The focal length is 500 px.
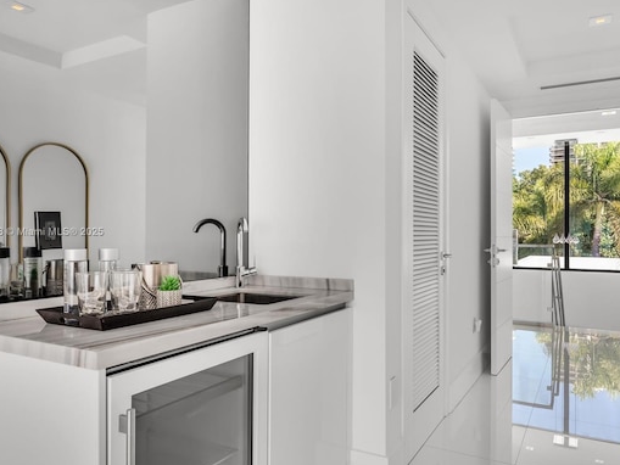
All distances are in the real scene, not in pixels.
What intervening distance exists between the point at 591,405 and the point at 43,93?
11.5 ft

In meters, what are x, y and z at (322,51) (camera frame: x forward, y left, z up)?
(2.27, -0.06, 0.83)

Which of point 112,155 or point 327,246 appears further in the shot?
point 327,246

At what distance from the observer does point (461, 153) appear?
3482 mm

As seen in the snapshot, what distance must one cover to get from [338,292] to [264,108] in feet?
3.18

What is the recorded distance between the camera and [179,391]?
1.37 m

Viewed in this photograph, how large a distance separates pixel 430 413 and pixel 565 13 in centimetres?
253

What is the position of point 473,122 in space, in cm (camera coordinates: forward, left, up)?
(383, -128, 87)

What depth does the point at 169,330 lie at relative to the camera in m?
1.37

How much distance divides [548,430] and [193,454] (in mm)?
2251

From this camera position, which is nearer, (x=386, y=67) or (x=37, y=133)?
(x=37, y=133)

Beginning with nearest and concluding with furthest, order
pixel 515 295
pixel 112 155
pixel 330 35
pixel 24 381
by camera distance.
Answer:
pixel 24 381 < pixel 112 155 < pixel 330 35 < pixel 515 295

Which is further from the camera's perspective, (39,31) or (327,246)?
(327,246)

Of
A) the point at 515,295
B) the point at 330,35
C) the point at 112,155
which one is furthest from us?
the point at 515,295

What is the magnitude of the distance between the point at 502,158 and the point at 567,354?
2.06m

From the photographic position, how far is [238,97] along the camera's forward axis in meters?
2.45

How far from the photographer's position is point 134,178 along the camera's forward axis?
6.32 feet

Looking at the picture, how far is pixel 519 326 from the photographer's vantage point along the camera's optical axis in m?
6.13

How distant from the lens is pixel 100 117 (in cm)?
182

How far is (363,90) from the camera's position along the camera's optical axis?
217 cm

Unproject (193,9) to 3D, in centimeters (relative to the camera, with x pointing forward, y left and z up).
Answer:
(223, 51, 99)

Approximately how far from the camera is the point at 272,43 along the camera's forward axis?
242cm

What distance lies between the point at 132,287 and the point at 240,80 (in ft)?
4.30
